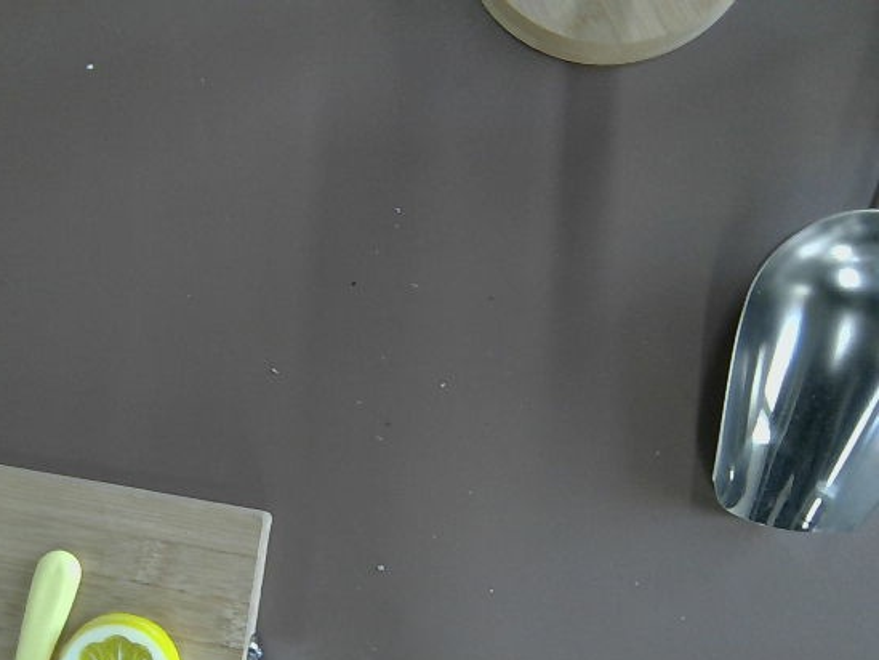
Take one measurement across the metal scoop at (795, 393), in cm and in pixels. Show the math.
Physical span ≈ 13.4 cm
Opposite edges: (795, 234), (795, 529)
Apparent span = 529 - 234 = 295 px
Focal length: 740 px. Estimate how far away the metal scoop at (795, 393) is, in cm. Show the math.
Depth = focal length · physical span / apparent span = 740 · 13.4 / 295 = 33.6 cm
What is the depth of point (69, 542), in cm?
36.7
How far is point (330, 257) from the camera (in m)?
0.380
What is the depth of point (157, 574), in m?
0.363
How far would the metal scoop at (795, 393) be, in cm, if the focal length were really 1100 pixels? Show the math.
Depth = focal length · physical span / apparent span = 1100 · 13.4 / 295 = 50.0 cm
